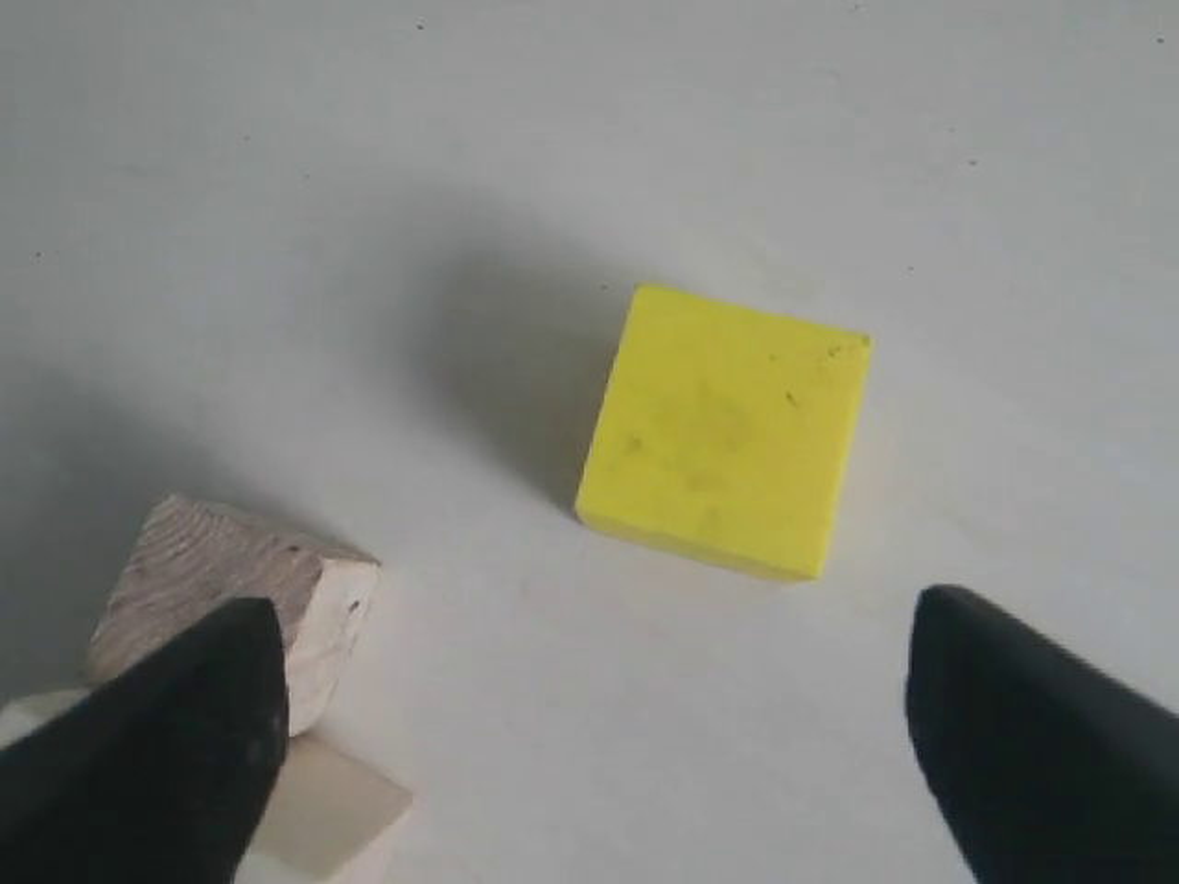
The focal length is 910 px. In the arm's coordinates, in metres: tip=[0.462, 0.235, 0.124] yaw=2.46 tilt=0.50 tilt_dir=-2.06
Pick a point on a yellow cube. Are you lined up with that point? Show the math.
Yellow cube: at (726, 422)
Spot straight below the gripper: (632, 589)
Error right in the image: about 0.025 m
Error up in the image: about 0.044 m
Image right, in the arm's axes = (cos(yaw), sin(yaw)) = (cos(2.46), sin(2.46)) = (-0.777, 0.630)
Image up, in the arm's axes = (-sin(yaw), cos(yaw)) = (-0.630, -0.777)
Move = error right * image right + error up * image up = 0.025 * (-0.777, 0.630) + 0.044 * (-0.630, -0.777) = (-0.047, -0.018) m
New position = tip + move = (0.462, 0.235) + (-0.047, -0.018) = (0.415, 0.217) m
Length of the move = sqrt((-0.047)^2 + (-0.018)^2) = 0.050 m
Lined up (within 0.02 m)? 0.050 >= 0.02, so no
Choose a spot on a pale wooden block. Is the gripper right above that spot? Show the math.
Pale wooden block: at (203, 553)
Spot straight below the gripper: (632, 589)
Error right in the image: about -0.108 m
Error up in the image: about 0.010 m
Image right, in the arm's axes = (cos(yaw), sin(yaw)) = (cos(2.46), sin(2.46)) = (-0.777, 0.630)
Image up, in the arm's axes = (-sin(yaw), cos(yaw)) = (-0.630, -0.777)
Move = error right * image right + error up * image up = -0.108 * (-0.777, 0.630) + 0.010 * (-0.630, -0.777) = (0.078, -0.076) m
New position = tip + move = (0.462, 0.235) + (0.078, -0.076) = (0.540, 0.159) m
Length of the move = sqrt(0.078^2 + (-0.076)^2) = 0.109 m
Lined up (within 0.02 m)? 0.109 >= 0.02, so no
